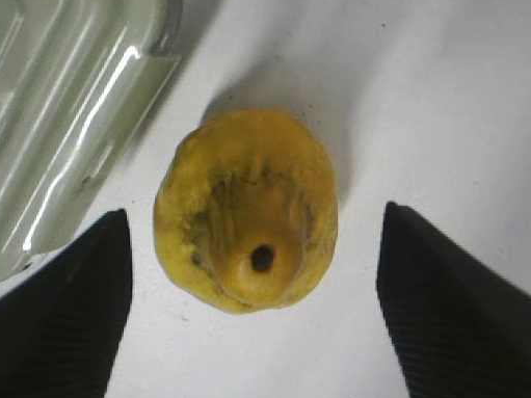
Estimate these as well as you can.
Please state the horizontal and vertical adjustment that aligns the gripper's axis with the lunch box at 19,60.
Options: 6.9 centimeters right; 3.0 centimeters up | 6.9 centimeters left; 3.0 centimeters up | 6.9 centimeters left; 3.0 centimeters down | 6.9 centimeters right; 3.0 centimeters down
6.9 centimeters left; 3.0 centimeters up
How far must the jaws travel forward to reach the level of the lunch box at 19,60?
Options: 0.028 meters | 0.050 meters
0.050 meters
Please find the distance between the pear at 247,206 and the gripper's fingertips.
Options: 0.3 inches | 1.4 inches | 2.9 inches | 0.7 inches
0.7 inches
